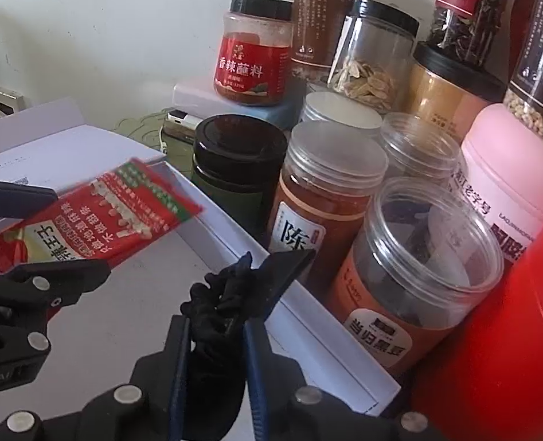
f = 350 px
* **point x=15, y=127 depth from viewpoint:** 35 centimeters
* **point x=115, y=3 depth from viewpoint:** 40 centimeters
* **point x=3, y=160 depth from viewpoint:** 29 centimeters
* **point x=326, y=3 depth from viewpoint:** 26 centimeters
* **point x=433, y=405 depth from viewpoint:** 18 centimeters
